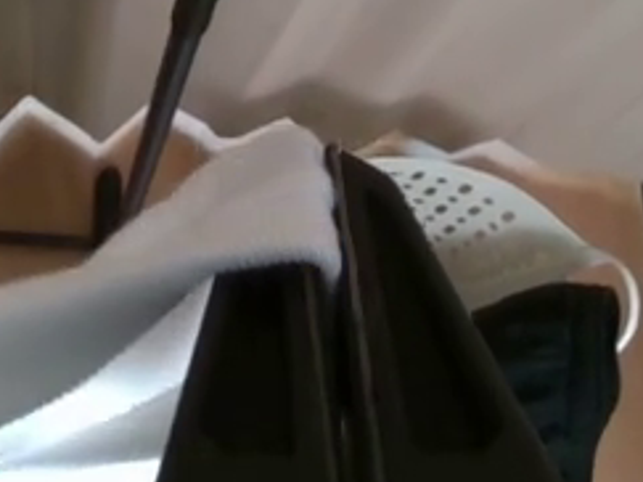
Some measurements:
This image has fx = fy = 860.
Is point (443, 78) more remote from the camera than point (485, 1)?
Yes
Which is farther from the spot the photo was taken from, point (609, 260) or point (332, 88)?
Of point (609, 260) and point (332, 88), the more remote from the camera is point (332, 88).
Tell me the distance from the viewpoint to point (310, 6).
Point (310, 6) lies at roughly 1.032 meters from the camera.
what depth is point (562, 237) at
In this image, the depth of point (562, 237) is roughly 1.145 meters.
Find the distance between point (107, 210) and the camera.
From the look of it, point (107, 210) is 1.297 meters from the camera.
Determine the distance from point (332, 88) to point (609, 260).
As the crow flies, point (332, 88) to point (609, 260) is 0.449 meters.
